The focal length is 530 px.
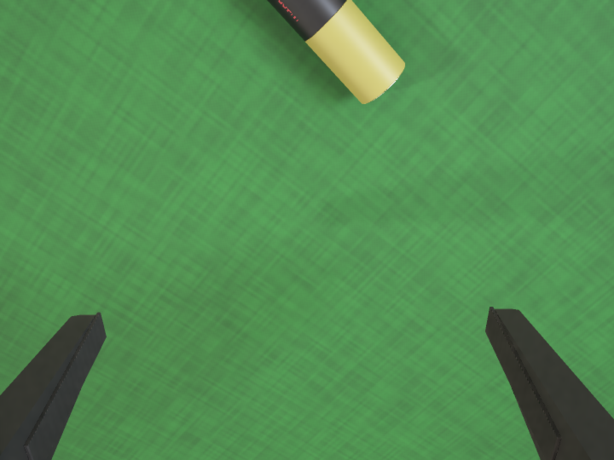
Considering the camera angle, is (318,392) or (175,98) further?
(318,392)

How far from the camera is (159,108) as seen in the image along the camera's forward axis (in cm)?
14.3

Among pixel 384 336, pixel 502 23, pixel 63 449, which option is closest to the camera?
pixel 502 23

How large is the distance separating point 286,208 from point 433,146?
4.5 cm

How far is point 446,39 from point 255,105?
5.2 centimetres

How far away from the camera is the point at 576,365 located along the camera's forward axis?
0.18 metres

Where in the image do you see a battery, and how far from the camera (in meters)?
(344, 43), 0.123 meters

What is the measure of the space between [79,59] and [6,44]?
1.8 centimetres

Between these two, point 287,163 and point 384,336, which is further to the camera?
point 384,336

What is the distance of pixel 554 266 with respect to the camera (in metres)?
0.17

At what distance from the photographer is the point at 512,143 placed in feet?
0.49

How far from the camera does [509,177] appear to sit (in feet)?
0.50

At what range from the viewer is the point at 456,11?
13.3cm

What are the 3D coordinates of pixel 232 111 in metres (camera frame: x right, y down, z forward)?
(-0.020, -0.032, 0.144)

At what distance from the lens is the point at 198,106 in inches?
5.63

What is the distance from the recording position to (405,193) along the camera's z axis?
15.4cm

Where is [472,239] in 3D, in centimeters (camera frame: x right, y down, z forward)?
(5.0, 0.3, 16.1)

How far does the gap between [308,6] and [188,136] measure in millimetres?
49
